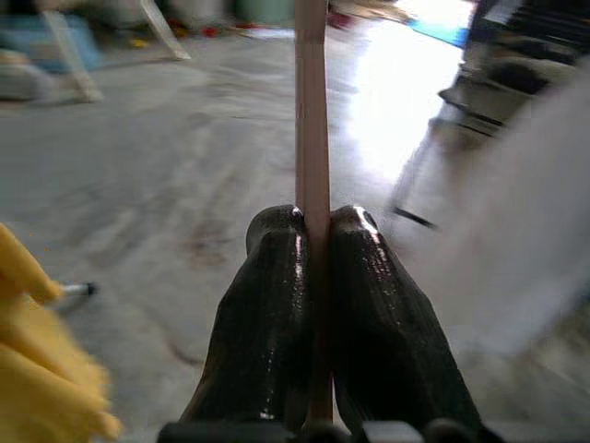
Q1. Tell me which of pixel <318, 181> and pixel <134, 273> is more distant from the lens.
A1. It's pixel <134, 273>.

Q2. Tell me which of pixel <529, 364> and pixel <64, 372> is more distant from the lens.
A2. It's pixel <529, 364>.

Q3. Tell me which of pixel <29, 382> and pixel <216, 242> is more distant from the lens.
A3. It's pixel <216, 242>.

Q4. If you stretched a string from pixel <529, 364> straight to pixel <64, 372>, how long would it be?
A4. Best guess: 37.8 inches.

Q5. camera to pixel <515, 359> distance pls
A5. Looks like 35.2 inches.

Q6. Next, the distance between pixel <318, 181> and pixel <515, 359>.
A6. I get 40.1 inches.

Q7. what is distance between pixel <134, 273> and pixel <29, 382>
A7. I'd say 26.0 inches.

